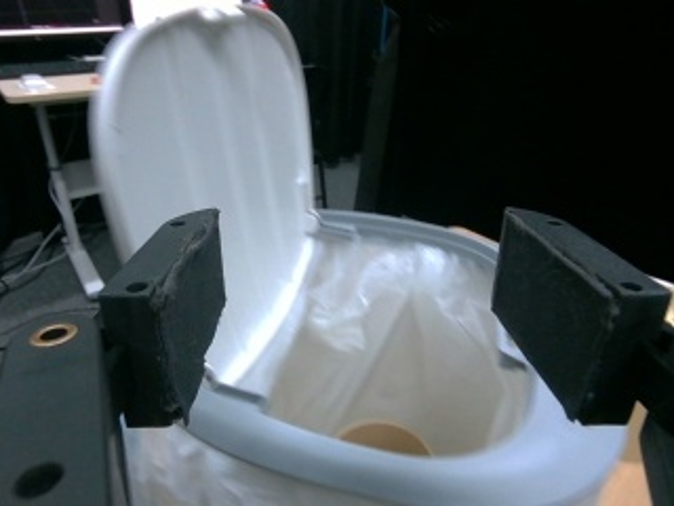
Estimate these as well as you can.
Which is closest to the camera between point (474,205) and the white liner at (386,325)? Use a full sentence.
Looking at point (474,205) and the white liner at (386,325), what sits nearer the lens is the white liner at (386,325).
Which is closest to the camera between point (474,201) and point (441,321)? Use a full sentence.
Looking at point (474,201) and point (441,321), what sits nearer the lens is point (441,321).
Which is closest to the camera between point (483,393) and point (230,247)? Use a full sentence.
Looking at point (483,393) and point (230,247), what sits nearer the lens is point (230,247).
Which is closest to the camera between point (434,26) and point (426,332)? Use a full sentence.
Looking at point (434,26) and point (426,332), what sits nearer the lens is point (426,332).
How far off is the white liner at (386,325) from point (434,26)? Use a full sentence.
Measured in 3D, the distance from point (434,26) to the white liner at (386,325) is 1472mm.
